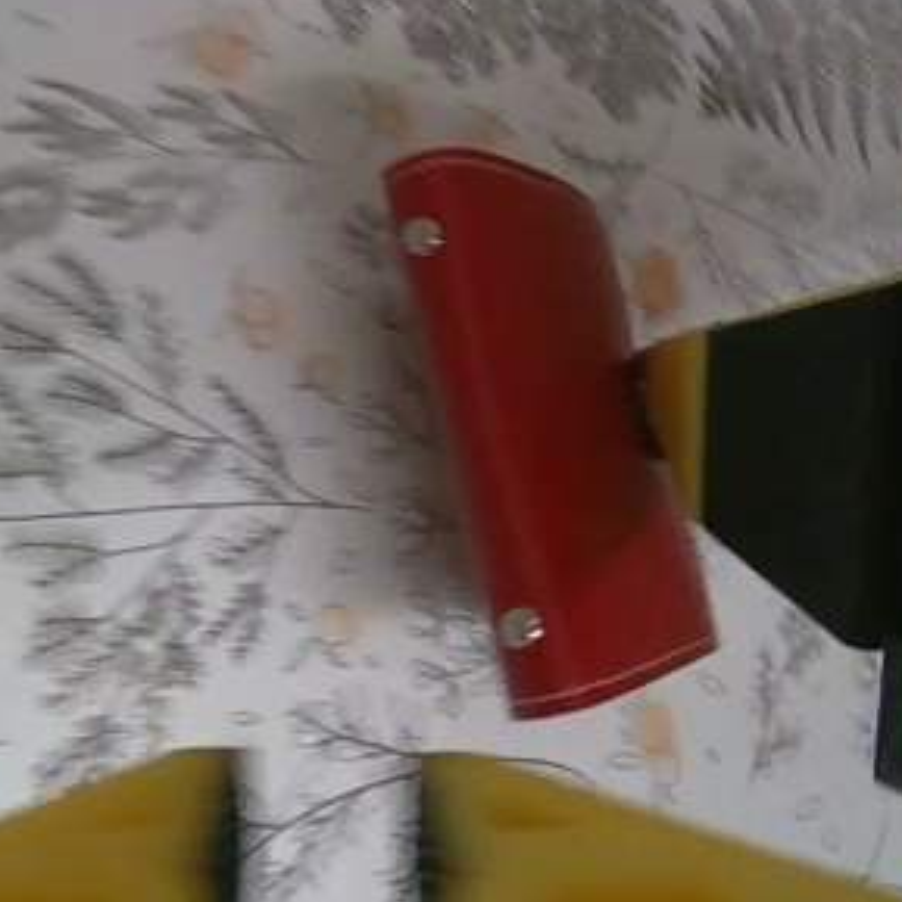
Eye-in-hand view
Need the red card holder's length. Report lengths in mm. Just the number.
102

